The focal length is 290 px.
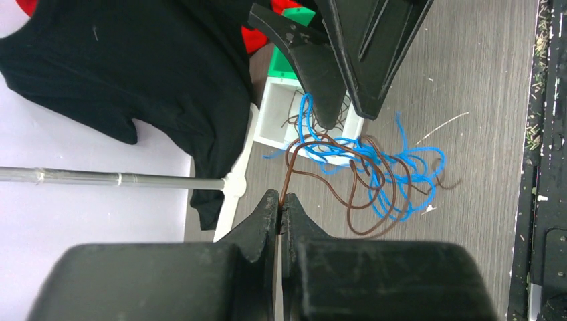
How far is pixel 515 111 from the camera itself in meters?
0.363

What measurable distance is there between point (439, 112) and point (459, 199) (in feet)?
0.417

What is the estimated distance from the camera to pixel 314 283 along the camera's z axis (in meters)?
0.033

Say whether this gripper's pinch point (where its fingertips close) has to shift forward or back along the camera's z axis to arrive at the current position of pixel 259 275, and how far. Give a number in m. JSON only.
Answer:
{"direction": "back", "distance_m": 0.101}

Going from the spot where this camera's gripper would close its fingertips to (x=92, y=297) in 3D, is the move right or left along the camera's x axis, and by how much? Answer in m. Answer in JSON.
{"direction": "left", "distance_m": 0.018}

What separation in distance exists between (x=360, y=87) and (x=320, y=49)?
9.3 cm

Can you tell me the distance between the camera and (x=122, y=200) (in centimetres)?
67.8

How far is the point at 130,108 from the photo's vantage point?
24.30 inches

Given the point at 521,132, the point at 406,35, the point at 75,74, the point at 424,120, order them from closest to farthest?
the point at 406,35
the point at 521,132
the point at 424,120
the point at 75,74

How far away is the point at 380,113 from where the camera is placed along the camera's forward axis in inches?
18.50

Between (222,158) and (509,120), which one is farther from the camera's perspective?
(222,158)

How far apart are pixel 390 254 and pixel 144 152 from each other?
76.3 cm

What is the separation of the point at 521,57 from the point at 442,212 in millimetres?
223

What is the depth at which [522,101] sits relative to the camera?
0.359 meters

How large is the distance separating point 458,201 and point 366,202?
5.26 inches

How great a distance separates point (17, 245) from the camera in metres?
0.540

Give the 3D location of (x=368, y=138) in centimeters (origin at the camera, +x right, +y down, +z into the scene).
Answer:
(14.1, -4.0, 48.0)

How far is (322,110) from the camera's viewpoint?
0.245m

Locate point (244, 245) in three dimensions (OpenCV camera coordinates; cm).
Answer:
(-1.1, 2.3, 8.0)

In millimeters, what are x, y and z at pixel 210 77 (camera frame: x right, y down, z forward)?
(-137, -160, 542)

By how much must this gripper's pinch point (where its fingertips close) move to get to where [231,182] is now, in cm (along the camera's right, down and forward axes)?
(-11.3, 2.6, 48.6)

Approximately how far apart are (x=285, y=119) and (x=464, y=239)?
0.358 m

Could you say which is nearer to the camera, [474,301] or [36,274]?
[474,301]

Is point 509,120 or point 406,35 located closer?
point 406,35

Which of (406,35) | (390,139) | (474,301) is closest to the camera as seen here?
(474,301)

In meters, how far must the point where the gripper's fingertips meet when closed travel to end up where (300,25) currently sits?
0.164

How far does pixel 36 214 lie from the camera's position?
55.8 cm
